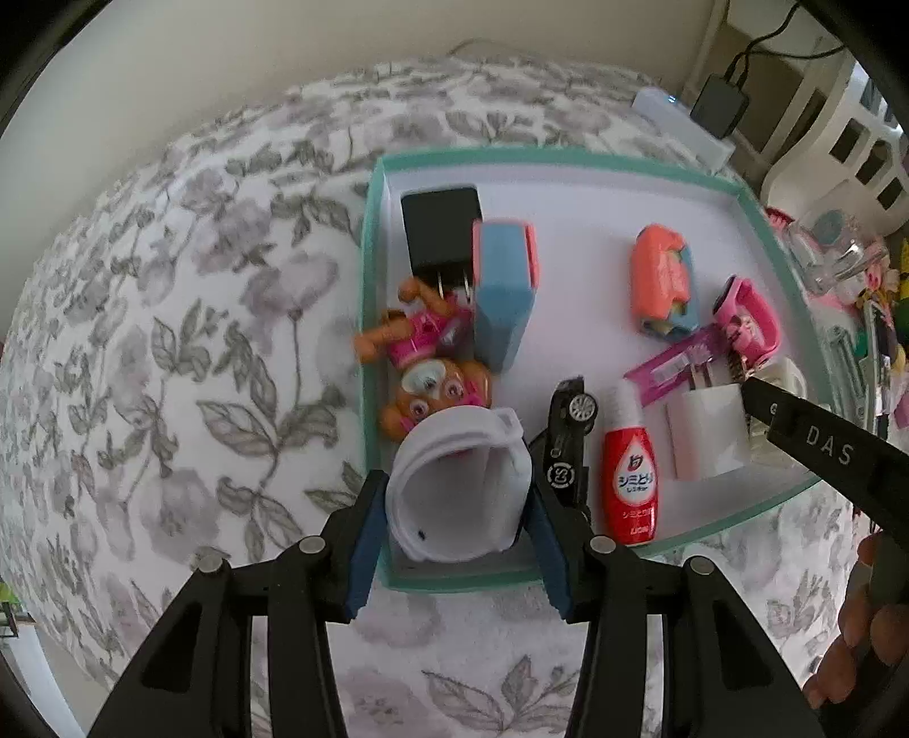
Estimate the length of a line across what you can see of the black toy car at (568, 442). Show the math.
True size ~ 1.6 cm
Opposite edges: (545, 440), (585, 444)
Apparent size = sqrt((585 - 545)**2 + (444 - 440)**2) = 40 px
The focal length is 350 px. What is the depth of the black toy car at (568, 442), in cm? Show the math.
Depth = focal length * true size / apparent size = 350 * 1.6 / 40 = 14.0 cm
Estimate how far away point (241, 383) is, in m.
0.175
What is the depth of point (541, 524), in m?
0.094
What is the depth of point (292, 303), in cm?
18.8
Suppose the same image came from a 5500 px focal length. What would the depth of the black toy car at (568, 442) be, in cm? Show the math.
Depth = focal length * true size / apparent size = 5500 * 1.6 / 40 = 220.0 cm
